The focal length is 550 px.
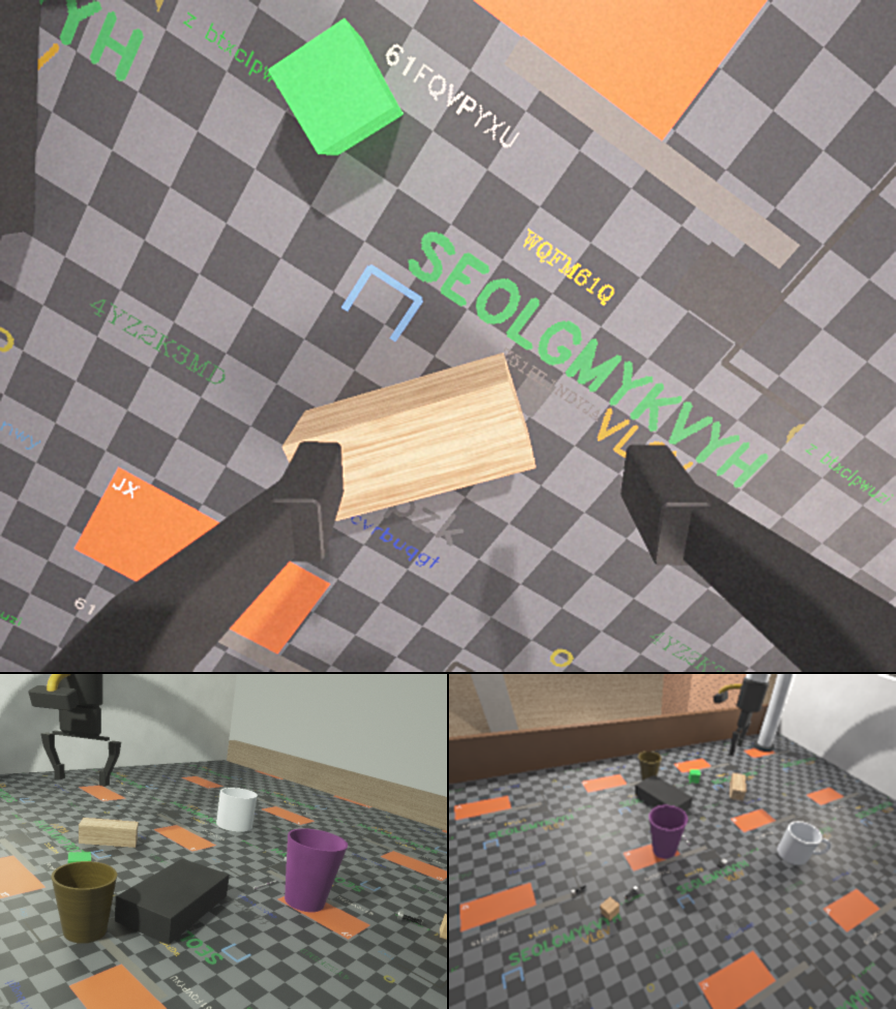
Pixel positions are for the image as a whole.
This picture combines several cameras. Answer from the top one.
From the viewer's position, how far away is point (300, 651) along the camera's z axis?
0.326 meters

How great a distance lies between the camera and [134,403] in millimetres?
280

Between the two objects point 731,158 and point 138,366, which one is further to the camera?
point 138,366

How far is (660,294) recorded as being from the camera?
0.254 meters

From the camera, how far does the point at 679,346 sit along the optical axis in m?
0.261

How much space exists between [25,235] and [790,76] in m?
0.342

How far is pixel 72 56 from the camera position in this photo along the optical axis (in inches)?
9.11

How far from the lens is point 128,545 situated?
0.307 metres

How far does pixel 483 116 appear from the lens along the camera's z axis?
233mm

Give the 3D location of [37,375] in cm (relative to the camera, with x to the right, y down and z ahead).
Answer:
(-20.7, 2.0, 27.7)

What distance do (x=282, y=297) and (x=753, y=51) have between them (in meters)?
0.227

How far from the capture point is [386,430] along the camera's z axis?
0.239 metres

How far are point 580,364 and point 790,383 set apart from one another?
10.1 centimetres

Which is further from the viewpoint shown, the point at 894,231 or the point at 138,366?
the point at 138,366

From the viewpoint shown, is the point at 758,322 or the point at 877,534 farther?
the point at 877,534

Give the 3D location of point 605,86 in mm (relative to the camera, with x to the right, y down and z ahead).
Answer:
(65, -104, 228)

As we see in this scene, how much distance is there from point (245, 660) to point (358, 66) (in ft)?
1.087
